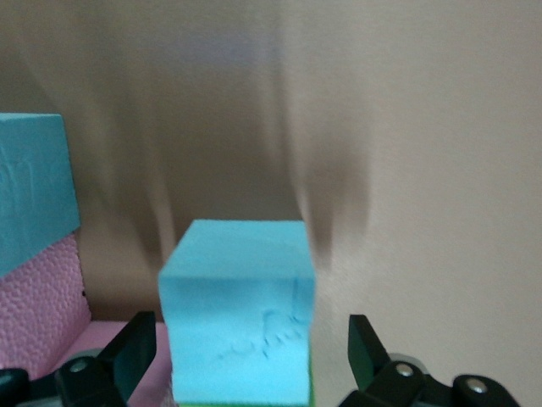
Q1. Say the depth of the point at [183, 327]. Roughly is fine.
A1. 12 centimeters

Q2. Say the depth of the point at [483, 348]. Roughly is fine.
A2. 20 centimeters

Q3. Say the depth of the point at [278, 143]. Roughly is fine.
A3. 16 centimeters

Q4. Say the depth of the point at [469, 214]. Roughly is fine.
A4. 17 centimeters

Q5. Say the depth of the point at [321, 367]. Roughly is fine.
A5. 20 centimeters

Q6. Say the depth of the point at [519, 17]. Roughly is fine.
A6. 14 centimeters

